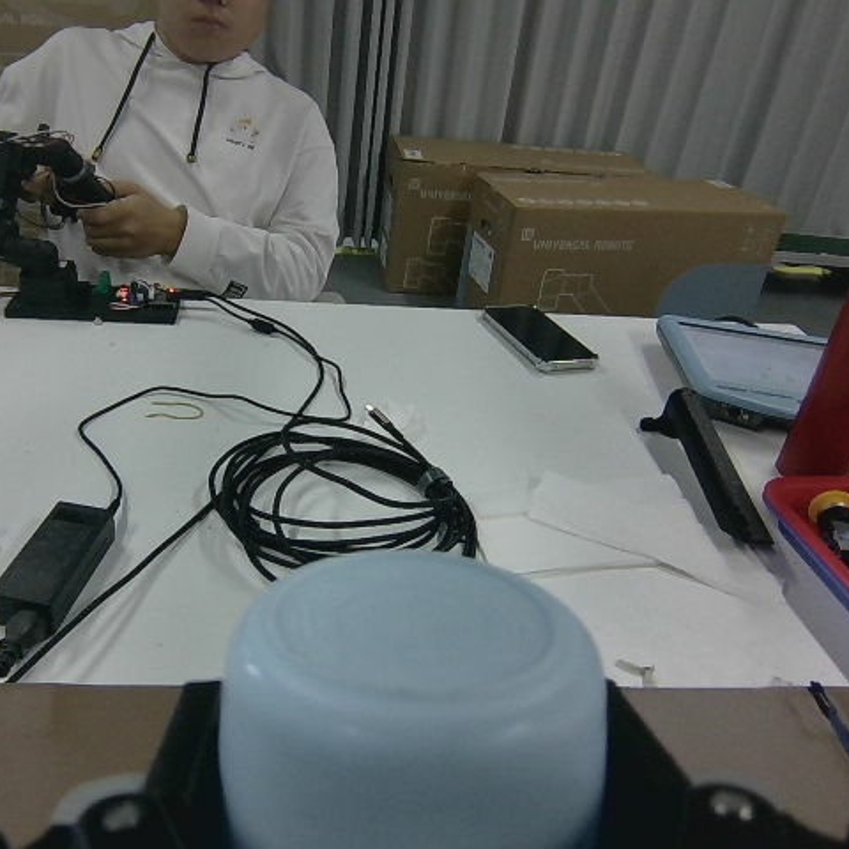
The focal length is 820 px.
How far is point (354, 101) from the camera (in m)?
3.007
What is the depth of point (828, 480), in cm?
73.3
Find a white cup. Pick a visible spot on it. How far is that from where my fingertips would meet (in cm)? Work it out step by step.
Where the fingertips would meet: pixel (396, 720), depth: about 16.0 cm
White cup: pixel (416, 699), depth: about 10.2 cm
Ahead = object depth - fingertip depth = 10.2 - 16.0 = -5.8 cm
Right of the fingertips: about -0.2 cm
Down from the fingertips: about -2.3 cm
Straight-line distance = sqrt(ahead^2 + right^2 + down^2) = sqrt((-5.8)^2 + (-0.2)^2 + (-2.3)^2) = 6.2 cm
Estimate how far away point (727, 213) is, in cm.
252.0
